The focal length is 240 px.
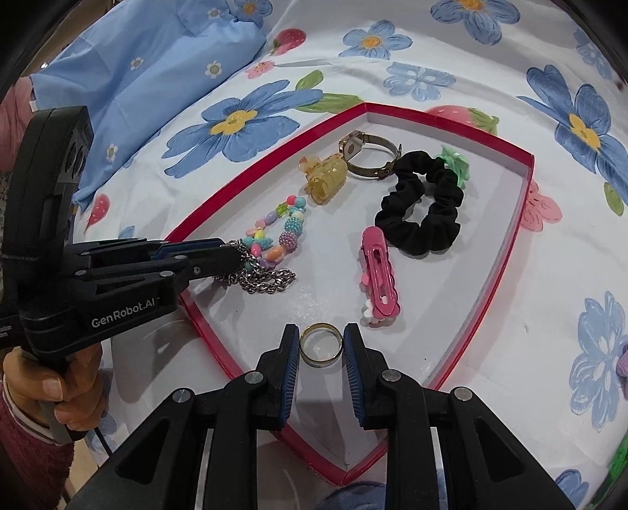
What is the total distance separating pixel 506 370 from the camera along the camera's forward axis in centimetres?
9.7

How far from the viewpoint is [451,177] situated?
15.1 centimetres

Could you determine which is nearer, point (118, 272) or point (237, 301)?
point (118, 272)

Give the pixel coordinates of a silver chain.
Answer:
(267,281)

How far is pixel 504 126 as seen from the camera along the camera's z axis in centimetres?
19.1

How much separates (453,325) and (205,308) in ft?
0.534

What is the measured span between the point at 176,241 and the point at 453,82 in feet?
1.361

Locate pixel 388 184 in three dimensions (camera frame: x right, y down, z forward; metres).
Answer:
(0.059, -0.072, 0.190)

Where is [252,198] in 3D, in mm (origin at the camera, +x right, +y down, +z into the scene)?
(-63, -67, 216)

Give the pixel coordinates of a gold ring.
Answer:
(321,345)

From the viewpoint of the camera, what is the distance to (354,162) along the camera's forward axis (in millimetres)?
216

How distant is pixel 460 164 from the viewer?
16.0 cm

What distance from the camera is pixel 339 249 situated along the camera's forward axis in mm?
164

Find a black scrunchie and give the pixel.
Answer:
(424, 208)

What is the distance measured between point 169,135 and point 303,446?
21.59 inches

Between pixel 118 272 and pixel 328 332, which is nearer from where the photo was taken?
pixel 118 272

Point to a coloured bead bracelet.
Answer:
(275, 232)

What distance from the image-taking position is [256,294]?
0.519 ft

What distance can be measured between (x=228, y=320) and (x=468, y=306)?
0.151 m

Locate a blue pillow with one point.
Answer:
[130, 90]

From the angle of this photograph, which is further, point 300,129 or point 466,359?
point 300,129

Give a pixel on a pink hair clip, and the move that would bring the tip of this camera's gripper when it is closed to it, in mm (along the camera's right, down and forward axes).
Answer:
(379, 271), offset (34, -35, 7)

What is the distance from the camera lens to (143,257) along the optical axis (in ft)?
0.450
